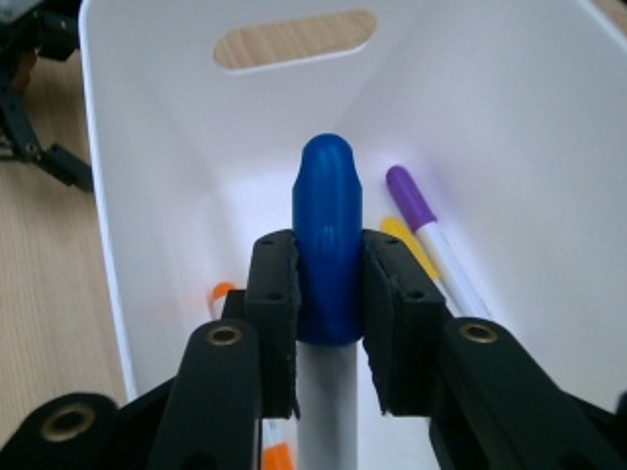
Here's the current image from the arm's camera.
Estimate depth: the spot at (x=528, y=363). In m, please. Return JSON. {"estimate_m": 0.062}
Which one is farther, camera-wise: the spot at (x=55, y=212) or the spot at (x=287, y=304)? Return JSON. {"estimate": "spot at (x=55, y=212)"}
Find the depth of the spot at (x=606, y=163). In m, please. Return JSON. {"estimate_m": 0.172}
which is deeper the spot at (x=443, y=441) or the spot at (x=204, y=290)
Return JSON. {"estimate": "spot at (x=204, y=290)"}
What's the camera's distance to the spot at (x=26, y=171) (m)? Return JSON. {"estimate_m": 0.268}
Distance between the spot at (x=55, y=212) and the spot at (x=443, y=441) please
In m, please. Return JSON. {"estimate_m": 0.268}
